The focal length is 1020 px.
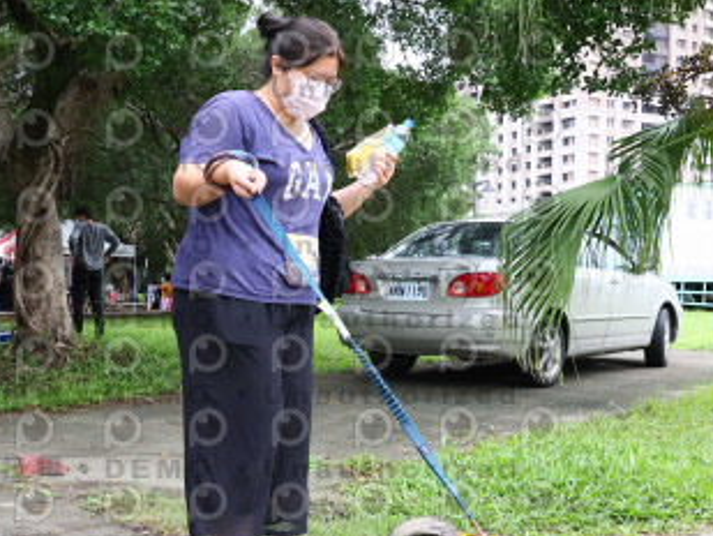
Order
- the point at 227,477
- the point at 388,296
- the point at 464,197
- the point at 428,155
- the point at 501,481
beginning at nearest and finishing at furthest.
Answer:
the point at 227,477
the point at 501,481
the point at 388,296
the point at 428,155
the point at 464,197

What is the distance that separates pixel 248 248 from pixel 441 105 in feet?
31.9

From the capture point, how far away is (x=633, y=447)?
5.93 meters

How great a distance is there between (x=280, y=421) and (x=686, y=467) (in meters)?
2.85

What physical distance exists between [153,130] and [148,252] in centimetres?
1824

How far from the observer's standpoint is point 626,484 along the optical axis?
501 cm

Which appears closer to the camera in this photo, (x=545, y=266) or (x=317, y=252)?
(x=317, y=252)

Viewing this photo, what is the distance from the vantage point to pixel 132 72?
28.9ft

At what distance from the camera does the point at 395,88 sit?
12.5 m

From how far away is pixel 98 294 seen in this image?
13.3 metres

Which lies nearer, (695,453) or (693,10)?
(695,453)

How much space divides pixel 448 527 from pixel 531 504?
95.1 inches

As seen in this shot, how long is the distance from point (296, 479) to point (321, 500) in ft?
4.69

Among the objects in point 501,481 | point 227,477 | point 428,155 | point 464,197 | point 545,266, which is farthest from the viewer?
point 464,197

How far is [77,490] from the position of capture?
5088 millimetres

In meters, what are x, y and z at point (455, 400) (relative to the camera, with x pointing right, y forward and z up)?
(0.80, 8.24, -1.07)

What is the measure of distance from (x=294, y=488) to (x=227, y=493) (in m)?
0.29

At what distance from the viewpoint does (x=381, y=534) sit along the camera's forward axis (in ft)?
13.6

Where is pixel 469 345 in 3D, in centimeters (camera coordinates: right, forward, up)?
(94, 851, -65)

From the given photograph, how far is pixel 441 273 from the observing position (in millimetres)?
8696

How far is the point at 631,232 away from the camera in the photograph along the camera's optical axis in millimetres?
6618

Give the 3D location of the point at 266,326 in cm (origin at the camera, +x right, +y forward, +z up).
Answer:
(-30, 332, -19)

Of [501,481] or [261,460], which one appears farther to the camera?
[501,481]
